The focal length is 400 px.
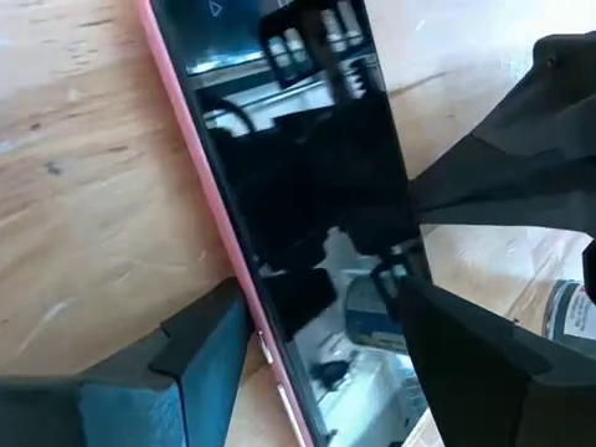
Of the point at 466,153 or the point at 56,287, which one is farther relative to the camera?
the point at 466,153

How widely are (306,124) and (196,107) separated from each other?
33 mm

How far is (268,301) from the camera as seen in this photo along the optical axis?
103mm

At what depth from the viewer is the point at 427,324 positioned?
8.7 cm

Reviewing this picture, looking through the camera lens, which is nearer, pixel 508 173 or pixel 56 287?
pixel 56 287

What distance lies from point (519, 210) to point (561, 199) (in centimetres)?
1.3

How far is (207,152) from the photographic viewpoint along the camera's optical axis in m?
0.09

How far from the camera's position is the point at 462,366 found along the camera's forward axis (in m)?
0.07

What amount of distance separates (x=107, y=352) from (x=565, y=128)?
0.15 m

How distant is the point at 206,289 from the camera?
0.10 metres

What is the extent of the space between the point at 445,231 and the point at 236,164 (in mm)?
118

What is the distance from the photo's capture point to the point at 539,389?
5.6cm

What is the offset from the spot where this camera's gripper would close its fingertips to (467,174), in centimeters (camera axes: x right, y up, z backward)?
(5.3, 3.7, -3.5)

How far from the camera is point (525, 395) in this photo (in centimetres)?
5.8

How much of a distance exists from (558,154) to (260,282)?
0.358ft

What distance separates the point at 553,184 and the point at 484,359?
9.6cm

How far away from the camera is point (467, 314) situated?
0.08 meters

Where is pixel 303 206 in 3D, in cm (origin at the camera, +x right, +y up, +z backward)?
(0.1, 0.5, -11.0)

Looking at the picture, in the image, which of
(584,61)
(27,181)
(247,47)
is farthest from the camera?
(584,61)

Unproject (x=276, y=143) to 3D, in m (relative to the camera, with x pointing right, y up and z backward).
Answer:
(-0.006, 0.020, -0.103)

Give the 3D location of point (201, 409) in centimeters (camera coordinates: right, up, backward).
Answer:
(-1.6, -3.0, -6.4)

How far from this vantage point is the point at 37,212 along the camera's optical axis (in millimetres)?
74

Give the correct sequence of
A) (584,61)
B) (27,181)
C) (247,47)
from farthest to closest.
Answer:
(584,61)
(247,47)
(27,181)

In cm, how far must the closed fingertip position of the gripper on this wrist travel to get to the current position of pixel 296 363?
2.0

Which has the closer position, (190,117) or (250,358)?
(190,117)

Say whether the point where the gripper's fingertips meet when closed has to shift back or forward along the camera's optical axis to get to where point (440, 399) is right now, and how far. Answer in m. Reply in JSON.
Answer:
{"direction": "back", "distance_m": 0.027}

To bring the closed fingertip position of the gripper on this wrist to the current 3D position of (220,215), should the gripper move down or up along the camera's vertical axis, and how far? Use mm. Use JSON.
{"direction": "up", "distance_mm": 22}
